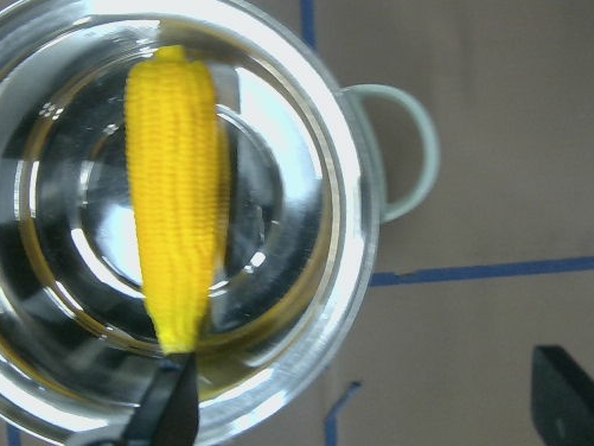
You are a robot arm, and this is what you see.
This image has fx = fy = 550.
**Question:** What is the Euclidean distance from the gripper fingertips to the corn at <173, 140>? (in mm) Leave out the unit.
**Answer:** 179

